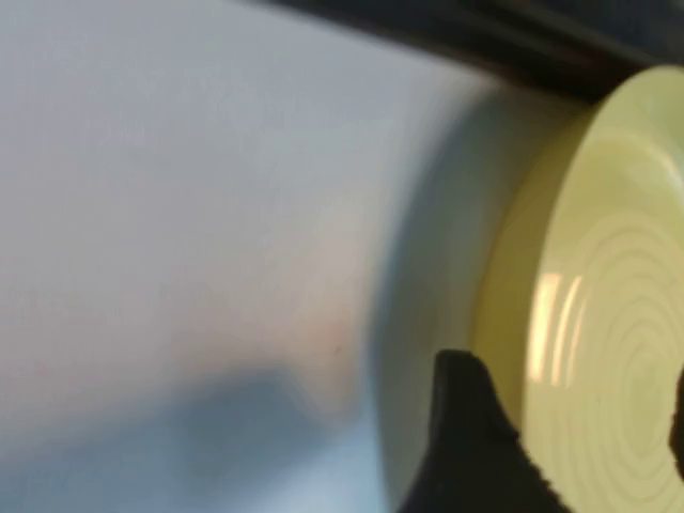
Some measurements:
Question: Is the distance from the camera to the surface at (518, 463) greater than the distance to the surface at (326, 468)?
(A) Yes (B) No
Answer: B

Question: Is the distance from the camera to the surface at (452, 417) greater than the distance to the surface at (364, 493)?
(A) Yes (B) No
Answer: B

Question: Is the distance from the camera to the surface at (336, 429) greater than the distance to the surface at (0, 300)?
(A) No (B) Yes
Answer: B

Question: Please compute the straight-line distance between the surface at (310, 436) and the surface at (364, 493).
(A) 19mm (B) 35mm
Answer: A

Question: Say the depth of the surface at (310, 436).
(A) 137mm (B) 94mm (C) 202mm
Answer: A

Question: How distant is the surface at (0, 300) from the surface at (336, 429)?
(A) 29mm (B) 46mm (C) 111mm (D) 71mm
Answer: D

